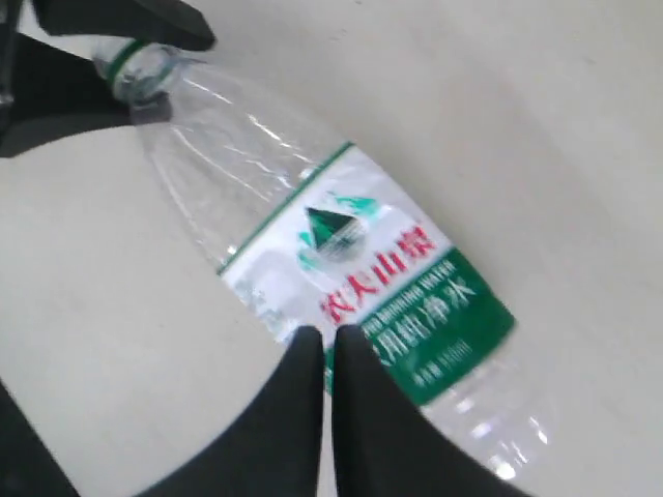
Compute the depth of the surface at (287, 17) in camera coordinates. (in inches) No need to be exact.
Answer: Around 9 in.
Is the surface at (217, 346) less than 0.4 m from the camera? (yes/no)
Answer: Yes
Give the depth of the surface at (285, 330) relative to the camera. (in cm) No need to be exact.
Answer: Estimated at 17 cm.
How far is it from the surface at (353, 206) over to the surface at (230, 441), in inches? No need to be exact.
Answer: The distance is about 4 in.
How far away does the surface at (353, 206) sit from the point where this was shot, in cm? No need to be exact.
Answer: It's about 18 cm away.
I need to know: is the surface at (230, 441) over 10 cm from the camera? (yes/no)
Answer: No
